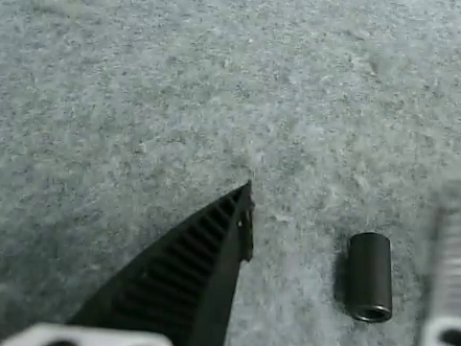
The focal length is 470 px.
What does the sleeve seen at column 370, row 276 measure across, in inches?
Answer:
The sleeve seen at column 370, row 276 has a width of 0.7 inches.
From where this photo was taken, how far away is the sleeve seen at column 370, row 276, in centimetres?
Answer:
The distance between the lens and the sleeve seen at column 370, row 276 is 19.0 centimetres.
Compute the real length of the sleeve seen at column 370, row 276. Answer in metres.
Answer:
At full length, the sleeve seen at column 370, row 276 measures close to 0.036 metres.
